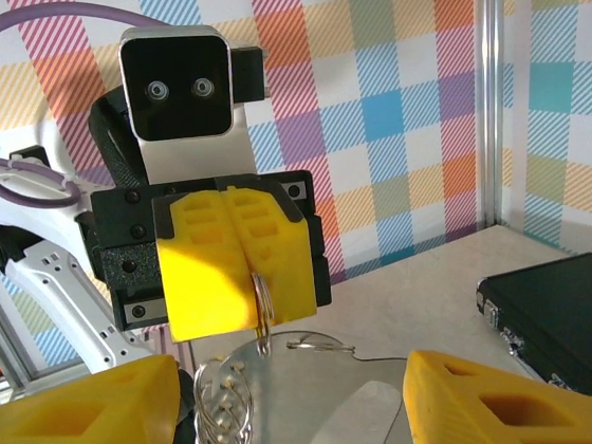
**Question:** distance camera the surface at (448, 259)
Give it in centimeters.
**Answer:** about 85.2 cm

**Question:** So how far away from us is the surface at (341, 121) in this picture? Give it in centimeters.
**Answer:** about 79.4 cm

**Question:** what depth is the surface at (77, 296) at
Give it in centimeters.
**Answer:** about 45.4 cm

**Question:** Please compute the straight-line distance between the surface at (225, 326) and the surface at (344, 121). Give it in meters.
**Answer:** about 0.721 m

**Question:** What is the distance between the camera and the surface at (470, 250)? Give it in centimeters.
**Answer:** about 87.0 cm

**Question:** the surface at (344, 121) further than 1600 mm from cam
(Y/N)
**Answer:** N

